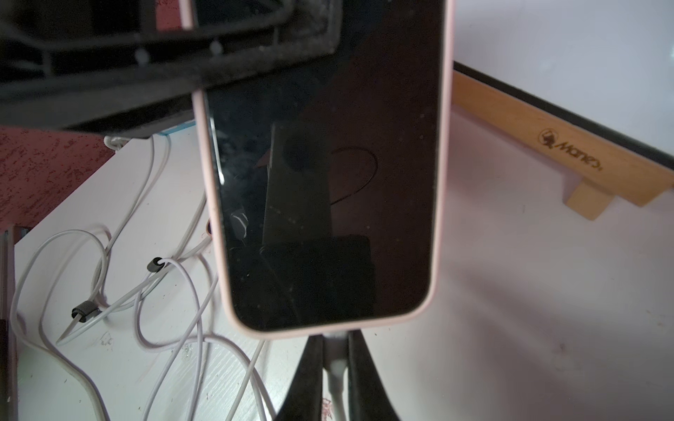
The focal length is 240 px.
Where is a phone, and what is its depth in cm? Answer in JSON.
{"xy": [324, 138], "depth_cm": 7.2}
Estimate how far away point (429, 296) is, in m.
0.084
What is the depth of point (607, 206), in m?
0.168
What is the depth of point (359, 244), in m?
0.079
